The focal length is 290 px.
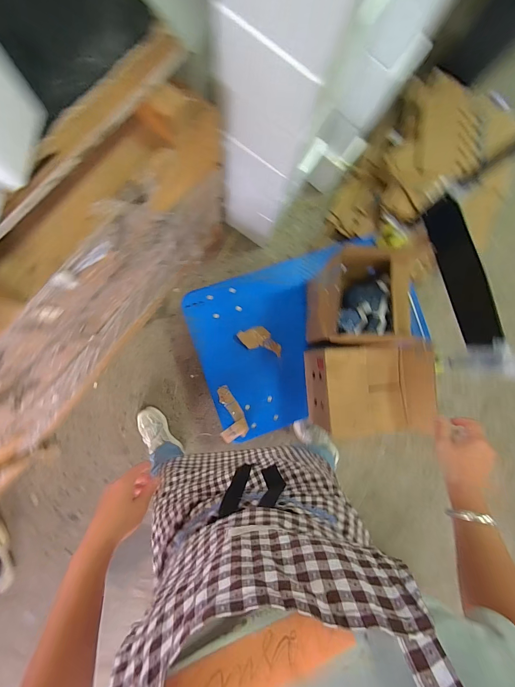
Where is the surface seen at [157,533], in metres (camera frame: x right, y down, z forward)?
(-0.199, 0.376, 0.576)

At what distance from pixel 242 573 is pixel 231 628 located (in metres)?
0.037

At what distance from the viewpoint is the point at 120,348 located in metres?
1.189

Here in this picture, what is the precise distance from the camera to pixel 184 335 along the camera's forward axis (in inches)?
47.72

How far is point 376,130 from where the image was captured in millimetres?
1296

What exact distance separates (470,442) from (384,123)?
1.409 metres

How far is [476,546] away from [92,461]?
124.5 centimetres

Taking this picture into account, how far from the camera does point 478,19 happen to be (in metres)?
1.101

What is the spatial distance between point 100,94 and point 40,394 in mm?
752

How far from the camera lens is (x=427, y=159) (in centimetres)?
110.4

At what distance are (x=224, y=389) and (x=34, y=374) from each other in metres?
0.533

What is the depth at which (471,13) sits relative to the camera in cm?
109.2

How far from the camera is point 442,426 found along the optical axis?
0.512 meters

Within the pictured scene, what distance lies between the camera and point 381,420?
2.758ft

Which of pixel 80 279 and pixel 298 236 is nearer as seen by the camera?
pixel 80 279

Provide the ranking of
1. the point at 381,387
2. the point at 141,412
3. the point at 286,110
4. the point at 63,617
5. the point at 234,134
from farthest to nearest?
1. the point at 141,412
2. the point at 381,387
3. the point at 234,134
4. the point at 286,110
5. the point at 63,617

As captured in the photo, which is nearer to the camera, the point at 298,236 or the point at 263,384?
the point at 263,384

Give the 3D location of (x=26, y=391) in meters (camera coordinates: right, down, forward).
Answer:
(-0.586, 0.122, 0.736)

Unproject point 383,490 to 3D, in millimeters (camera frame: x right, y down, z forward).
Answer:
(550, 643, 1271)

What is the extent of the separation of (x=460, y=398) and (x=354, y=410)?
77.8cm

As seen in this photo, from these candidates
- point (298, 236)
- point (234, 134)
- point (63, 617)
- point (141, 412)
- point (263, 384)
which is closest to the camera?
point (63, 617)

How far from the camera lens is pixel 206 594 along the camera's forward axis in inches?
8.65

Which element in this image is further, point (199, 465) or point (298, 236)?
point (298, 236)
